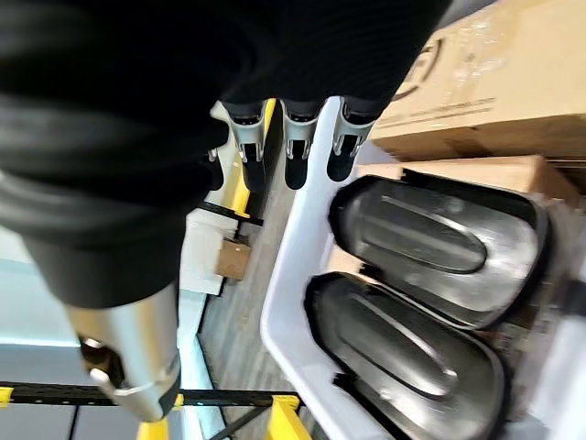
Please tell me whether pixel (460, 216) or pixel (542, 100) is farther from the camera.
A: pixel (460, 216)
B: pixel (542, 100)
A: pixel (460, 216)
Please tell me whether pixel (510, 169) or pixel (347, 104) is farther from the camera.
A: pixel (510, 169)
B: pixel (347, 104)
A: pixel (510, 169)
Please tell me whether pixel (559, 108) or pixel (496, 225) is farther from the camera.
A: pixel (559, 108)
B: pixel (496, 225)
B: pixel (496, 225)
